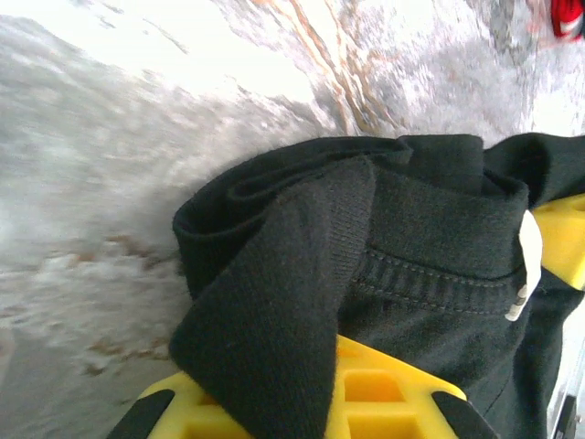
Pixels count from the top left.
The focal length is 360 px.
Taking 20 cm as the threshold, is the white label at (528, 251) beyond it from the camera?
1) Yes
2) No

2

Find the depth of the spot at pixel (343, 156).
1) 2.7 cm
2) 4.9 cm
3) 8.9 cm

3

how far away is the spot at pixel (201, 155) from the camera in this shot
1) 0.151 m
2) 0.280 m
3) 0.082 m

3

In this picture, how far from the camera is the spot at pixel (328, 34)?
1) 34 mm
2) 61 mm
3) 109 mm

3

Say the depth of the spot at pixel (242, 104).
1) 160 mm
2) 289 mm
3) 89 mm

3

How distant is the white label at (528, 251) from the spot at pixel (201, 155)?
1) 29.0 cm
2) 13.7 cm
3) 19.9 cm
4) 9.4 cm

4

